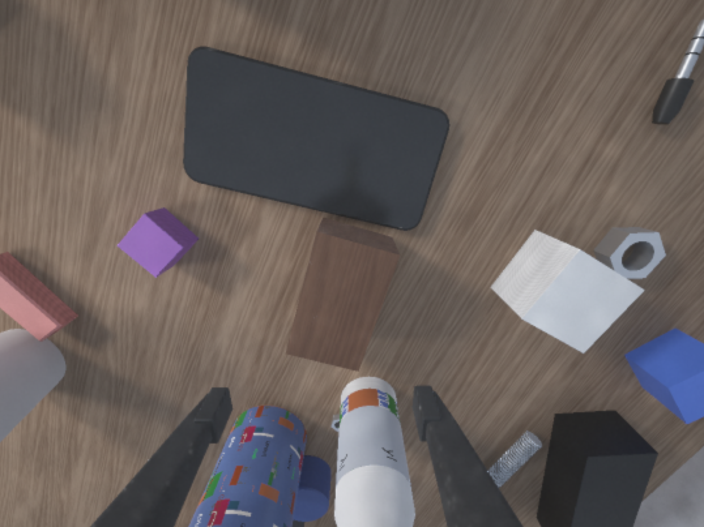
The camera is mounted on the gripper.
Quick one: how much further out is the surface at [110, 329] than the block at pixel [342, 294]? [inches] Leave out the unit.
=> 2.3
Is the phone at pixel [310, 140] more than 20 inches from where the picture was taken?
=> no
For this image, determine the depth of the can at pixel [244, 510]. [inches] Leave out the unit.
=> 7.7
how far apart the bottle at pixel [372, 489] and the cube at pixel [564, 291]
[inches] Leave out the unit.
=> 6.3
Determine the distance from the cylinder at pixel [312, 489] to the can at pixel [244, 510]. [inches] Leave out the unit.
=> 3.7
